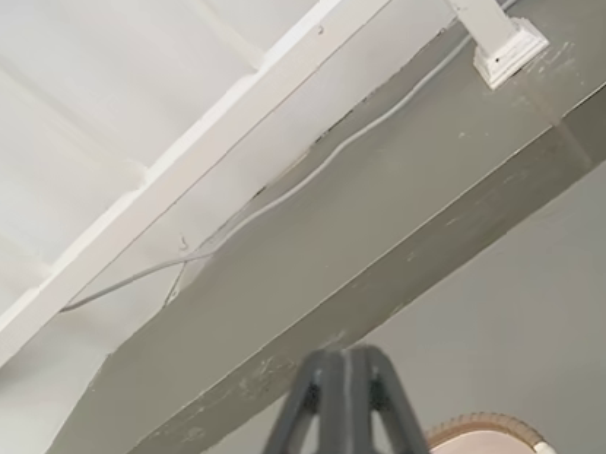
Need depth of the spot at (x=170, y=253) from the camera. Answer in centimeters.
114.5 centimeters
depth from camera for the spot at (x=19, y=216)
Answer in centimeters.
112.0 centimeters
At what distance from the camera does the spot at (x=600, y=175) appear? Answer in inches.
27.9 inches
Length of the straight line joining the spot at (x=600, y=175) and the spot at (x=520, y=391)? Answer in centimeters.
23.8 centimeters
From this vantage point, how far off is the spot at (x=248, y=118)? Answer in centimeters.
81.3 centimeters
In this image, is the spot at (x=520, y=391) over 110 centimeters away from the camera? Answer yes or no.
No
